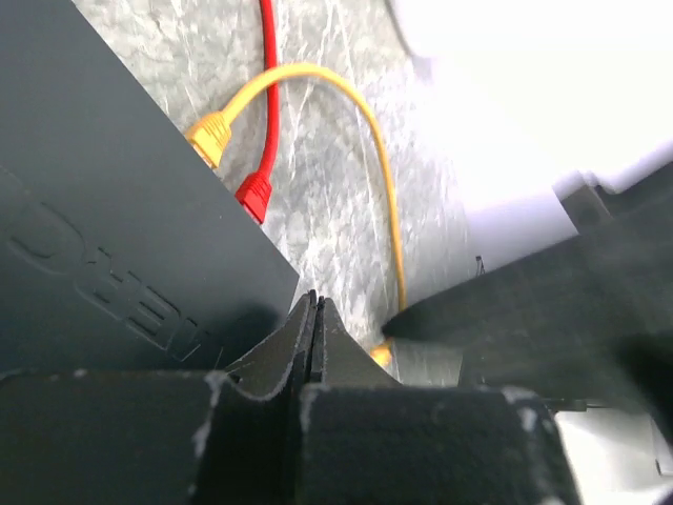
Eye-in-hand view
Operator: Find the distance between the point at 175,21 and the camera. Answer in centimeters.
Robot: 15.9 cm.
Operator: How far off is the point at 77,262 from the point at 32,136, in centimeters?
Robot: 2.7 cm.
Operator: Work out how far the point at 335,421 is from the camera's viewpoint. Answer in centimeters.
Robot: 3.2 cm.
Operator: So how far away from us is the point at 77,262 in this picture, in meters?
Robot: 0.087 m.
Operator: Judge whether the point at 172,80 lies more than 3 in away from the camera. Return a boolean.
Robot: True
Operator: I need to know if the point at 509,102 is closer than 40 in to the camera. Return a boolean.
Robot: True
